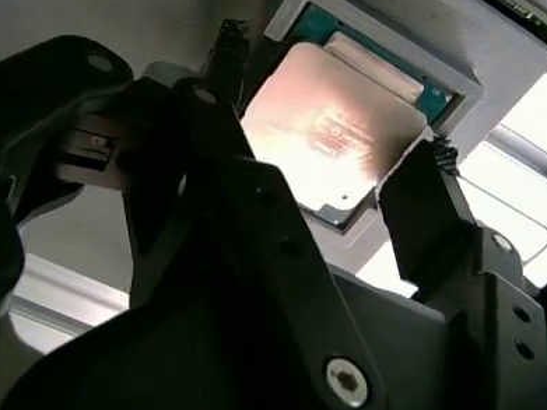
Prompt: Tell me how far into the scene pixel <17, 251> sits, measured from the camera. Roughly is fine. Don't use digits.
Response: seven centimetres

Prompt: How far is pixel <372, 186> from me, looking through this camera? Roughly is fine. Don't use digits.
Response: sixteen centimetres

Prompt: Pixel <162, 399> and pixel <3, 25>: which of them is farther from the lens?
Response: pixel <3, 25>

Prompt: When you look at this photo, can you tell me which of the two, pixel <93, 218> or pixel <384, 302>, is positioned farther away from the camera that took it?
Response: pixel <93, 218>

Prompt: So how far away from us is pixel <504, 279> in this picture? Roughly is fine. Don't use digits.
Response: eleven centimetres

